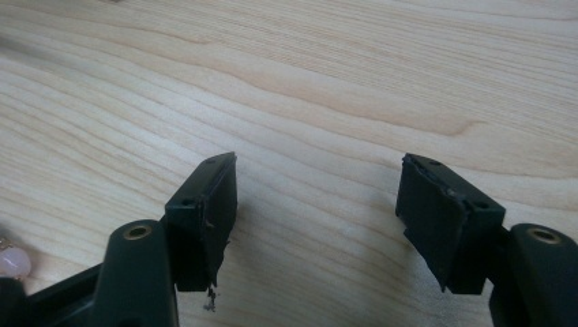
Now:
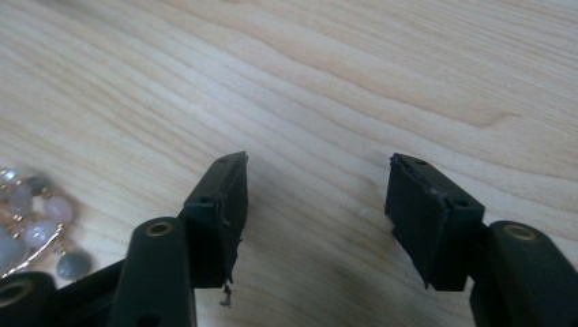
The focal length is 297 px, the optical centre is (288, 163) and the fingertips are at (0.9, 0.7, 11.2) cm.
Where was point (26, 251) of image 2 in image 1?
out of view
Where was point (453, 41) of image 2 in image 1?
[413, 61]
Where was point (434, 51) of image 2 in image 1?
[397, 71]
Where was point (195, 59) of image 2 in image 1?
[166, 96]
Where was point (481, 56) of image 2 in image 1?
[441, 72]
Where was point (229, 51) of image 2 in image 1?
[200, 86]
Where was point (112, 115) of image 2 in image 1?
[80, 156]
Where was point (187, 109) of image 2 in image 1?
[159, 145]
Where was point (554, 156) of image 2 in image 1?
[525, 156]
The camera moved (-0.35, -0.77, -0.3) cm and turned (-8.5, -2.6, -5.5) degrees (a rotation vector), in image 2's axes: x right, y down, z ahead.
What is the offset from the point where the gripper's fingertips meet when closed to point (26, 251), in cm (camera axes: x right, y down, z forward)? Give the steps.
Same point in image 1: out of view, so can't triangulate
Depth by eye ~ 10.2 cm
Right of the camera = (x - centre x) * depth / focal length = (26 - 288) * 10.2 / 297 = -9.0 cm
Down from the camera = (y - centre y) * depth / focal length = (251 - 163) * 10.2 / 297 = 3.0 cm
Offset = (right, down, depth) - fingertips = (-9.0, 3.0, 10.2) - (0.9, 0.7, 11.2) = (-9.9, 2.3, -1.0) cm
Between the fingers? no
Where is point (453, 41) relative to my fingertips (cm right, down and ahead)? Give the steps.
Same point in image 1: (413, 61)
Lens distortion: small
With the camera's turn undone = (413, 61) rotated by (8.5, 2.6, 5.5) degrees = (450, 20)
Disparity in y = 20 - 41 = -21 px
Pixels from centre = 20 - 163 = -143 px
Depth = (focal length * move down - pixels from centre * move ahead) / disparity = (297 * (-0.77) - (-143) * (-0.3)) / (-21) = (-228.69 - 42.9) / (-21) = -271.59 / (-21) = 12.9 cm
Right of the camera = (x - centre x) * depth / focal length = (453 - 288) * 12.9 / 297 = 7.2 cm
Down from the camera = (y - centre y) * depth / focal length = (41 - 163) * 12.9 / 297 = -5.3 cm
Offset = (right, down, depth) - fingertips = (7.2, -5.3, 12.9) - (0.9, 0.7, 11.2) = (6.3, -6.0, 1.7) cm
Between the fingers? no
